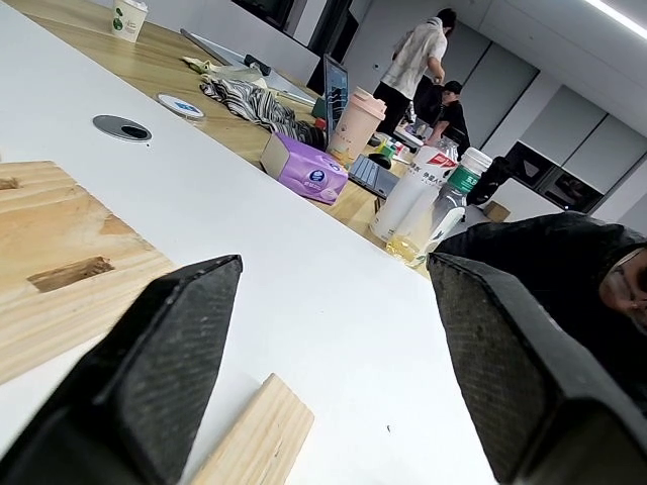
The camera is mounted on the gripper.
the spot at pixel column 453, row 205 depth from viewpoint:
474 mm
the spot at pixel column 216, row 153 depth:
441 mm
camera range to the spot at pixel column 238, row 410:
173 mm
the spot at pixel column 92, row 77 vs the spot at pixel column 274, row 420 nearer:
The spot at pixel column 274, row 420
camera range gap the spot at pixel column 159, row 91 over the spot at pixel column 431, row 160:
91 mm
